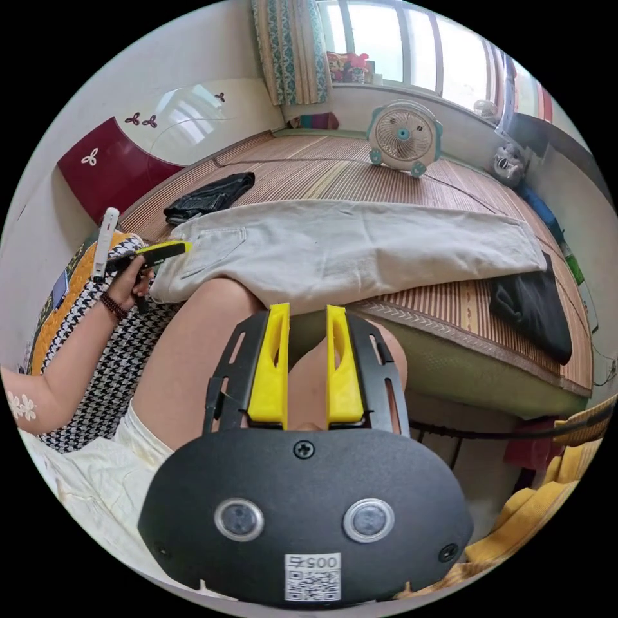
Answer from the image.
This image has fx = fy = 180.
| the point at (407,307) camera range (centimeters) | 27.4 |
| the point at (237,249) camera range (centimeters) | 33.6 |
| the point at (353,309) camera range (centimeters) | 28.7 |
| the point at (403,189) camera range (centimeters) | 45.3 |
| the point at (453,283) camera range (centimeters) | 28.4 |
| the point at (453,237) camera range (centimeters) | 30.9 |
